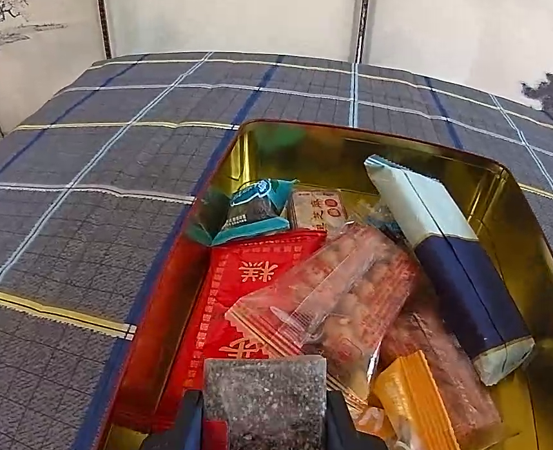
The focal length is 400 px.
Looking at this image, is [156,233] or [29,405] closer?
[29,405]

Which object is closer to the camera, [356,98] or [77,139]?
[77,139]

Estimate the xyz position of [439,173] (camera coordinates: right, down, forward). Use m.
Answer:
(0.108, -0.038, 0.249)

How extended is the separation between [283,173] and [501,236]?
150 millimetres

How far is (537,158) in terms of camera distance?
369 mm

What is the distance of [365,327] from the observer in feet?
0.490

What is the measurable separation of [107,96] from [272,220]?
0.341 metres

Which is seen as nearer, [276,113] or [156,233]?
[156,233]

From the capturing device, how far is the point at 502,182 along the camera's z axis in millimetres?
230

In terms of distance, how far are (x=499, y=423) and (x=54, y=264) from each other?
0.250m

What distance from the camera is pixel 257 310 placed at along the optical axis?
147 millimetres

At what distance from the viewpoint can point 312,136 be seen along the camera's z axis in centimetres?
25.0

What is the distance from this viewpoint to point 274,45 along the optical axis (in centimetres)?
69.3

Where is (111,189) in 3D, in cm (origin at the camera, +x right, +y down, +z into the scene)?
(-11.9, -2.9, 27.3)

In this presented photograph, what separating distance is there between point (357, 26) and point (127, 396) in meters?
0.702

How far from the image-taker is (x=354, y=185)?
26.8 cm

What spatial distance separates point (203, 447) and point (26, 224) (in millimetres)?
230

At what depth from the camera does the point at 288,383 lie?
0.352 ft

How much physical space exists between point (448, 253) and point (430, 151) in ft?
0.301

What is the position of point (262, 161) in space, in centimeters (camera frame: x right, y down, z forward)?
(-0.9, -4.3, 26.4)

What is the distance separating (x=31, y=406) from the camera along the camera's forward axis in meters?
0.144

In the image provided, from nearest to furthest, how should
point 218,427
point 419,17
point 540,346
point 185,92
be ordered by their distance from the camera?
point 218,427 → point 540,346 → point 185,92 → point 419,17

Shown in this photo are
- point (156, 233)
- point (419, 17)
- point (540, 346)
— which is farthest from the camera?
point (419, 17)
